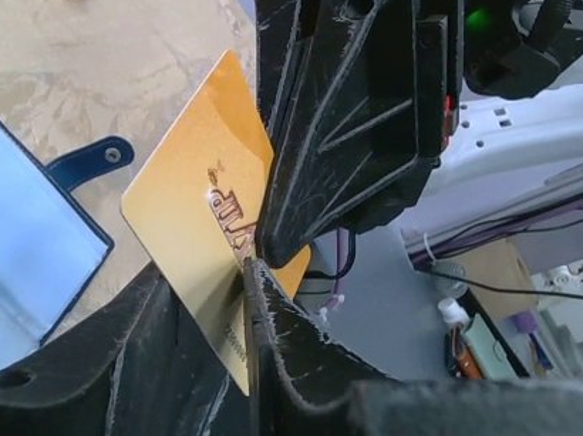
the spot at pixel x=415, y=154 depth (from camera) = 0.20 meters
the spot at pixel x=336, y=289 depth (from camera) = 0.55 meters
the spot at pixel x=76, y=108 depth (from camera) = 0.35 meters
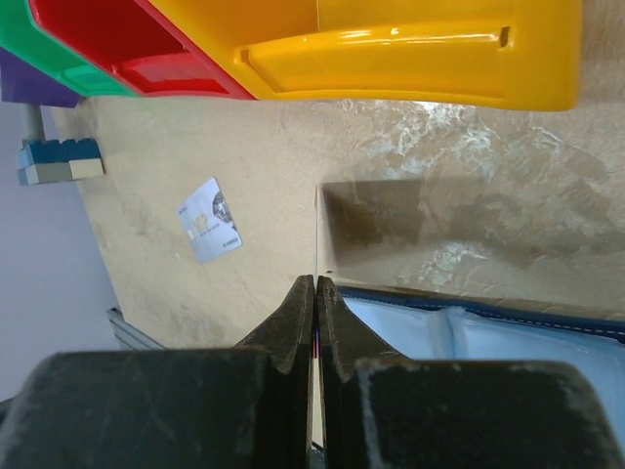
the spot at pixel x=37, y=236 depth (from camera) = 0.57 meters
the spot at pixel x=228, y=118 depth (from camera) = 0.24 meters
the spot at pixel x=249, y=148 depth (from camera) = 0.24 meters
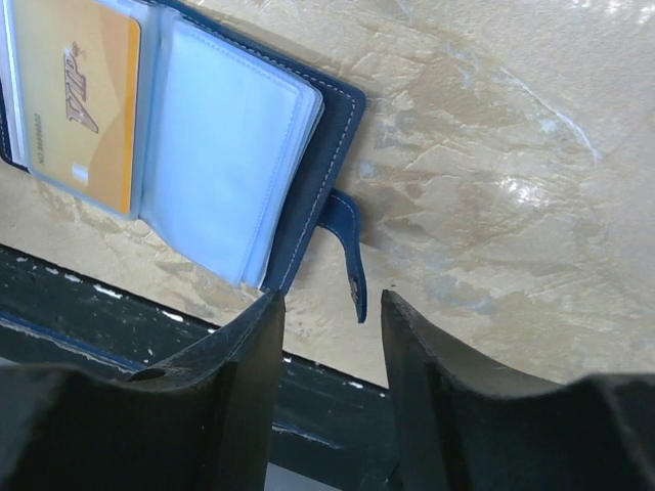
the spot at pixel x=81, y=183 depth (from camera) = 0.19 meters
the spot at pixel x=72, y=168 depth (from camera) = 0.18 meters
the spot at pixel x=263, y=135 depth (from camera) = 0.15 meters
